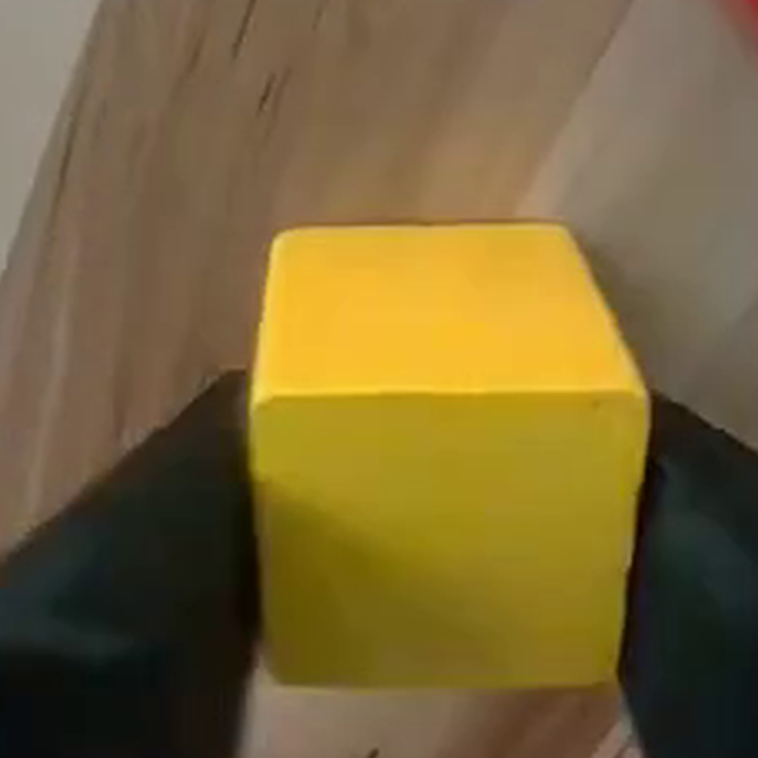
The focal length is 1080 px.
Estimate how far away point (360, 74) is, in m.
0.10
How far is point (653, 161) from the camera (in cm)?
10.2
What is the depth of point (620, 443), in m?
0.08
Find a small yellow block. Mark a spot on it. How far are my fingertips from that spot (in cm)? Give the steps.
Where the fingertips would meet: at (432, 426), depth: about 11.0 cm
Small yellow block: at (450, 450), depth: about 8.1 cm
Forward = object depth - fingertip depth = 8.1 - 11.0 = -2.9 cm
Right of the fingertips: about -0.1 cm
Down from the fingertips: about -0.3 cm
Distance = sqrt(forward^2 + right^2 + down^2) = sqrt((-2.9)^2 + (-0.1)^2 + (-0.3)^2) = 2.9 cm
